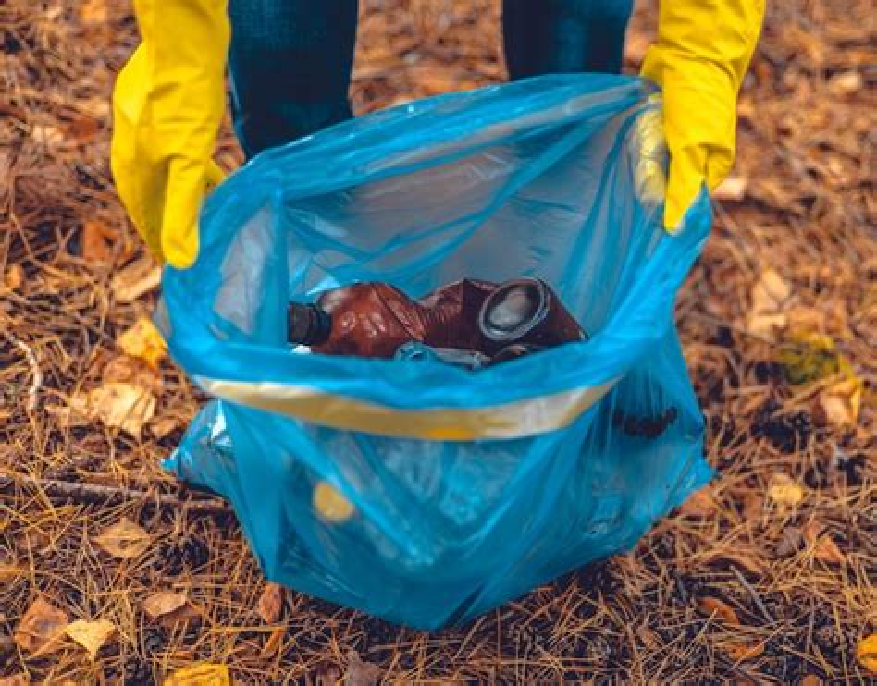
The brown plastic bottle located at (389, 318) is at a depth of 4.6 ft.
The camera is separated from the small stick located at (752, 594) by 4.9 ft.
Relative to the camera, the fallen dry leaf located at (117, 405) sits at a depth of 5.1 ft.
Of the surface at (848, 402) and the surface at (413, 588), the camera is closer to the surface at (413, 588).
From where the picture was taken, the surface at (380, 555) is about 4.2 ft away.
